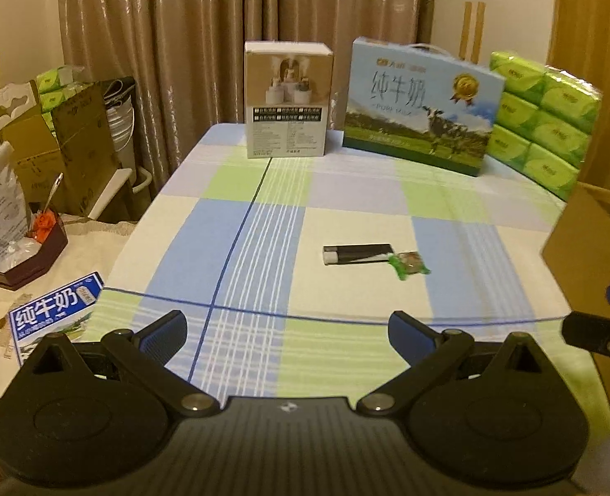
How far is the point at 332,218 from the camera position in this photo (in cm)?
39.9

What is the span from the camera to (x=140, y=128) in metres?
1.301

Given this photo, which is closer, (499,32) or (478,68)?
(478,68)

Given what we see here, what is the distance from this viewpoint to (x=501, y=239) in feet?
1.289

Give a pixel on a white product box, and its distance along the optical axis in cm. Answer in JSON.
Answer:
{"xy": [288, 104], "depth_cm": 44.9}

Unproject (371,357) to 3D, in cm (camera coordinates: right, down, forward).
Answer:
(6.0, 9.7, 25.9)

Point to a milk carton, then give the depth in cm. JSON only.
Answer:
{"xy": [57, 306], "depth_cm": 43.7}

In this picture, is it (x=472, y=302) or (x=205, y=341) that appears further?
(x=472, y=302)

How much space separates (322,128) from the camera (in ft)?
1.600

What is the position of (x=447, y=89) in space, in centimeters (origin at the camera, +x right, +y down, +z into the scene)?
(24.7, -26.7, 43.7)

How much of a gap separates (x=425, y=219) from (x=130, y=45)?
146.7 cm

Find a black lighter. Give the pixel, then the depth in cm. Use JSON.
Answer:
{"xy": [356, 254], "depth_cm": 34.4}

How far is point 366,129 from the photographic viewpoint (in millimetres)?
526

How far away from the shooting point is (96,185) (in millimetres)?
945

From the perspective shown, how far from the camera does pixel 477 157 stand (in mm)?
499

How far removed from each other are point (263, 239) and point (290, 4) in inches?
47.81

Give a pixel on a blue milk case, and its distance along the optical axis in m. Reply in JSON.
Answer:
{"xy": [420, 108], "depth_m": 0.473}

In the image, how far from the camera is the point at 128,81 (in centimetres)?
109.4

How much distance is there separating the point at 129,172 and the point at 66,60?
2.832 feet

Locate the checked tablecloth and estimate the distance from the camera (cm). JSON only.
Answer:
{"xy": [254, 223], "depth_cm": 38.3}

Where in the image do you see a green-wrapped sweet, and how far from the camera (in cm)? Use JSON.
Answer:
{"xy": [408, 265], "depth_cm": 34.6}

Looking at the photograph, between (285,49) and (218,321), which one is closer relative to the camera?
(218,321)

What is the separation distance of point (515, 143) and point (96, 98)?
4.425ft
